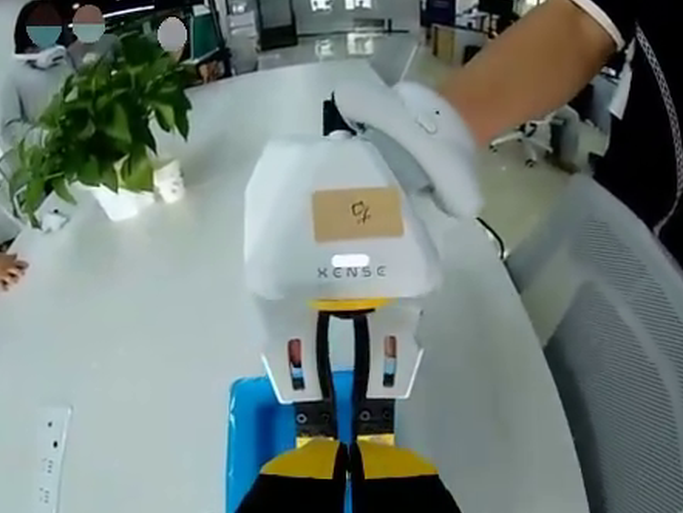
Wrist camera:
Q1. How much more distant from the viewpoint is the point at (323, 47) than the point at (524, 187), in m? Digits only.
A1. 2.71

Q2. What's the camera depth reading for the point at (427, 76), in m? Digits only.
A2. 3.42

Q3. If I'm looking through this camera, how far away is the point at (285, 129), in m? Digits only.
A3. 0.76

Q4. How far does the camera sit from the point at (346, 30), in m? Digits only.
A4. 4.65

Q5. How far does the camera sit from the point at (237, 342), in m? Digits only.
A5. 0.34

Q6. Now find how far the point at (346, 30) is from the point at (285, 129). In m, please. Digits only.
A6. 5.31

Q7. Compute the depth of the point at (540, 472) in camera coordinates. In m, please. Digits only.
A7. 0.21

